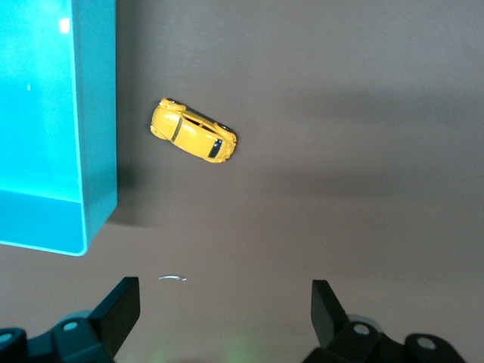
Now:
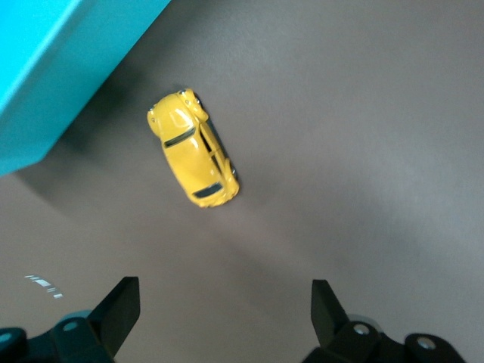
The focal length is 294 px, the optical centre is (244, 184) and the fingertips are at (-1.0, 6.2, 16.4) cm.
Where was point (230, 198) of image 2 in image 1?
[234, 144]
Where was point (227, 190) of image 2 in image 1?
[227, 141]
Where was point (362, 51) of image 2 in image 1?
out of view
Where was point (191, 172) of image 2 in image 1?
[198, 145]
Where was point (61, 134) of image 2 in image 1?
[116, 181]
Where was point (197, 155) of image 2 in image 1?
[193, 132]
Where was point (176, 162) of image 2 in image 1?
[186, 146]
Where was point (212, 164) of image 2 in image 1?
[206, 131]
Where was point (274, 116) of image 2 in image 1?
[223, 75]
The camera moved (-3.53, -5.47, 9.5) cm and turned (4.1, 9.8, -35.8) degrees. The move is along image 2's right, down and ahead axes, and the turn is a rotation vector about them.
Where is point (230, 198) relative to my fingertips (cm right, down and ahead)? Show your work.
Same point in image 1: (234, 144)
Lens distortion: small
Without the rotation = (234, 144) rotated by (-4.1, -9.8, 35.8) degrees = (206, 150)
Parallax in y = 150 - 198 = -48 px
Pixels from centre = 150 - 184 = -34 px
Depth = (focal length · move down - pixels from centre · move ahead) / parallax = (294 · (-5.47) - (-34) · 9.5) / (-48) = (-1608.18 - (-323)) / (-48) = -1285.18 / (-48) = 26.8 cm
Right of the camera = (x - centre x) · depth / focal length = (230 - 244) · 26.8 / 294 = -1.3 cm
Down from the camera = (y - centre y) · depth / focal length = (198 - 184) · 26.8 / 294 = 1.3 cm
From the fingertips = (right, down, depth) - fingertips = (-1.3, 1.3, 26.8) - (-1.0, 6.2, 16.4) = (-0.3, -4.9, 10.4) cm
Between the fingers? no
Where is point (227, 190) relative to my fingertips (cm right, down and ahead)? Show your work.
Same point in image 1: (227, 141)
Lens distortion: small
Without the rotation = (227, 141) rotated by (-4.1, -9.8, 35.8) degrees = (202, 143)
Parallax in y = 143 - 190 = -47 px
Pixels from centre = 143 - 184 = -41 px
Depth = (focal length · move down - pixels from centre · move ahead) / parallax = (294 · (-5.47) - (-41) · 9.5) / (-47) = (-1608.18 - (-389.5)) / (-47) = -1218.68 / (-47) = 25.9 cm
Right of the camera = (x - centre x) · depth / focal length = (227 - 244) · 25.9 / 294 = -1.5 cm
Down from the camera = (y - centre y) · depth / focal length = (190 - 184) · 25.9 / 294 = 0.5 cm
From the fingertips = (right, down, depth) - fingertips = (-1.5, 0.5, 25.9) - (-1.0, 6.2, 16.4) = (-0.5, -5.7, 9.5) cm
Between the fingers? no
